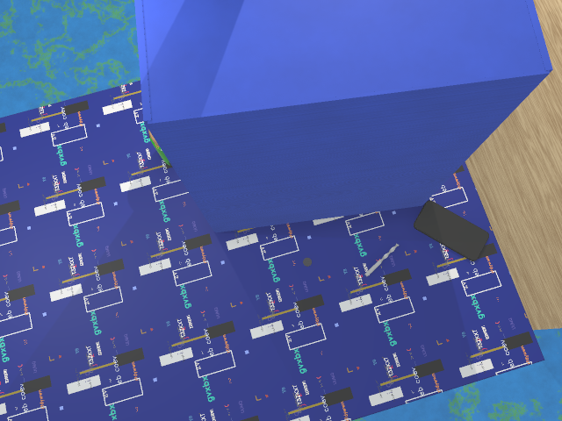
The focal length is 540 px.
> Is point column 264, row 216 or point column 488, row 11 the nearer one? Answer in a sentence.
The closer one is point column 488, row 11.
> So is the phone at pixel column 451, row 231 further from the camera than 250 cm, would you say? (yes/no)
no
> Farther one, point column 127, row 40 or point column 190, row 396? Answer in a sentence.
Point column 127, row 40 is deeper.
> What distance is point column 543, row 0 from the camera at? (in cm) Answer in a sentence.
It's about 125.6 cm away.
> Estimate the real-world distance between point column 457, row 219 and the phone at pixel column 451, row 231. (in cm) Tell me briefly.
Best guess: 2.9 cm.
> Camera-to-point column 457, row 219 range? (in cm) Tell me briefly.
112.4 cm or so.
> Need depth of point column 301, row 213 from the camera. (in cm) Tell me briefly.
Estimated at 106.5 cm.
